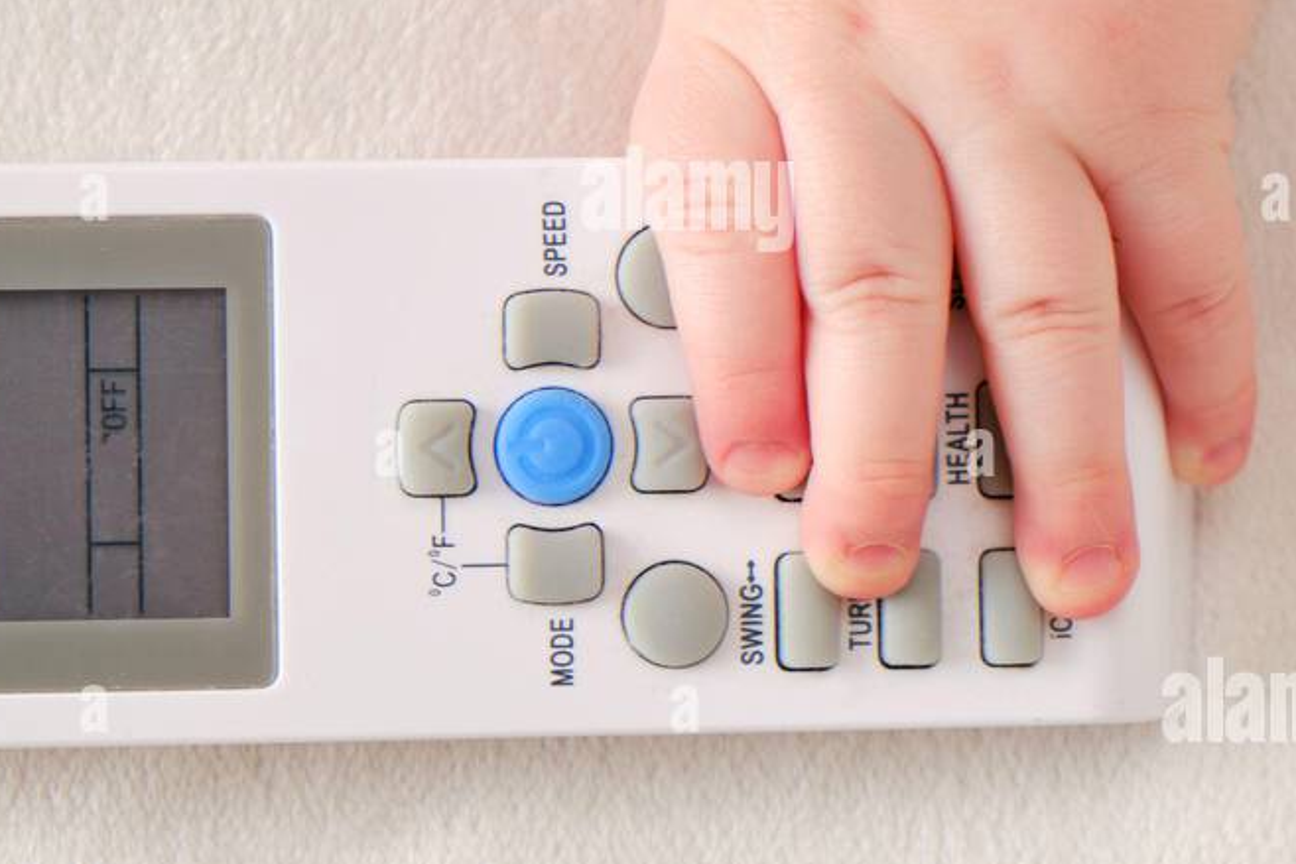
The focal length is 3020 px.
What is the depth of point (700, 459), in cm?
25.4
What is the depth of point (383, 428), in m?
0.254
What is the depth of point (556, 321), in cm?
25.3
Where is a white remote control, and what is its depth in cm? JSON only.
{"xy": [276, 481], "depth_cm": 25.3}
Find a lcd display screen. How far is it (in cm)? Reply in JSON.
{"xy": [50, 455], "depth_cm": 25.2}
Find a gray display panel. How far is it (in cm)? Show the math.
Location: (54, 451)
Edge pixels: (44, 221), (58, 687)
Apparent span = √((58 − 44)² + (687 − 221)²) = 466 px
True span ≈ 3.9 cm
Depth = focal length × true span ÷ apparent span = 3020 × 3.9 ÷ 466 = 25.3 cm
